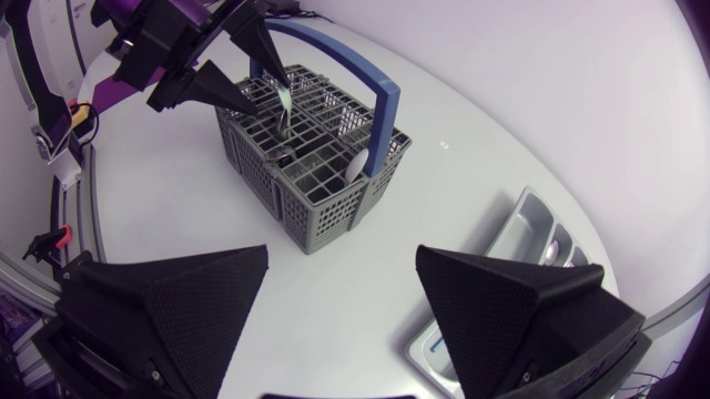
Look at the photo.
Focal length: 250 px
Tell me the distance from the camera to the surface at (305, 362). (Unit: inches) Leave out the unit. 8.8
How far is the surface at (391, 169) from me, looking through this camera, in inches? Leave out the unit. 11.1
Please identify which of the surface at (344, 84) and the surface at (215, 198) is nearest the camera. surface at (215, 198)
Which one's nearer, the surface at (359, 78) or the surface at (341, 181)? surface at (359, 78)
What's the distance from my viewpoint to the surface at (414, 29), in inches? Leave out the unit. 25.5
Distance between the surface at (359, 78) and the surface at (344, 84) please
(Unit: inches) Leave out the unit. 15.8
